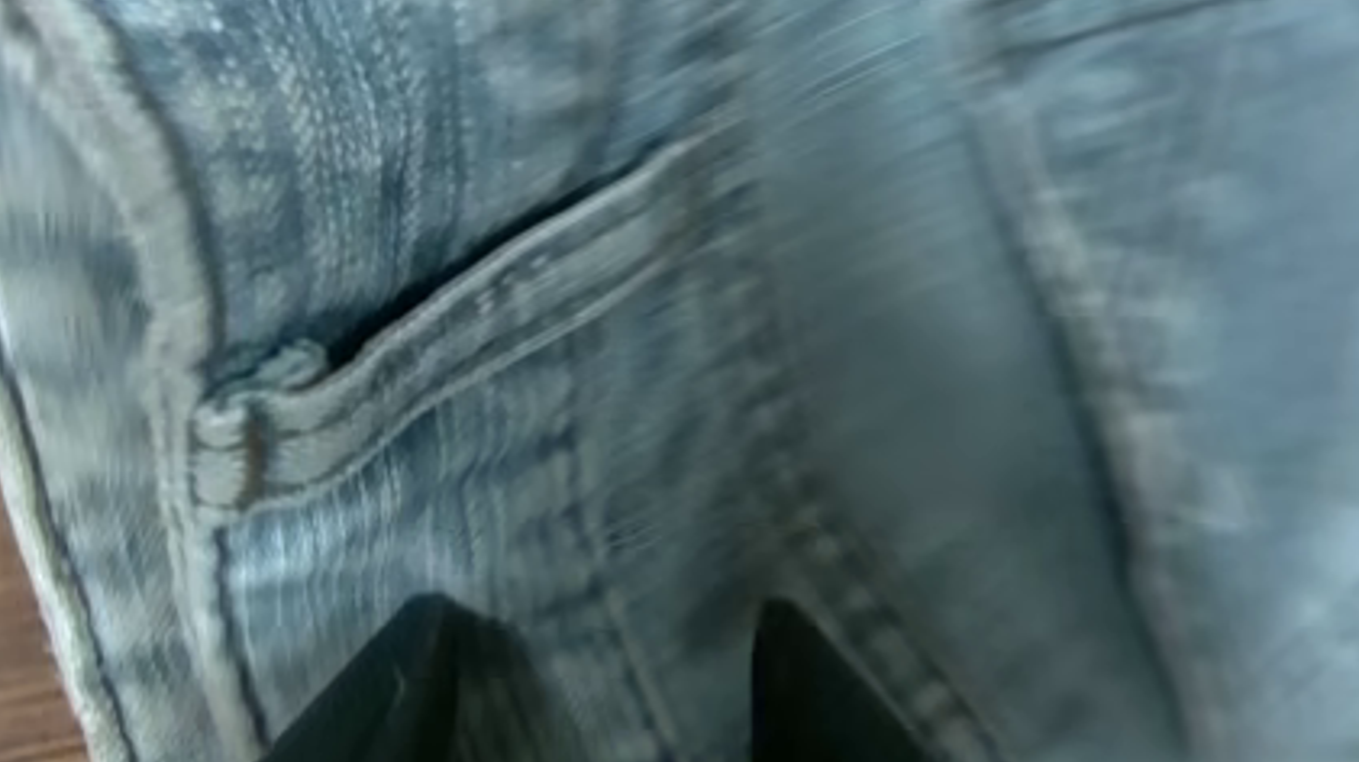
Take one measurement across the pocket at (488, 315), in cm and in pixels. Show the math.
Physical size ≈ 7.2 cm
Opposite edges: (192, 481), (686, 206)
Size in the image = √((686 − 192)² + (481 − 206)²) = 565 px
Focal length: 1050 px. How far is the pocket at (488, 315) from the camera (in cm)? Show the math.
Depth = focal length × physical size / size in the image = 1050 × 7.2 / 565 = 13.4 cm
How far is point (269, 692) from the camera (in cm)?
12.2
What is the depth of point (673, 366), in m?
0.146
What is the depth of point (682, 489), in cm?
14.6
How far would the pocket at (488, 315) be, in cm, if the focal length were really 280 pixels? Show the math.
Depth = focal length × physical size / size in the image = 280 × 7.2 / 565 = 3.6 cm
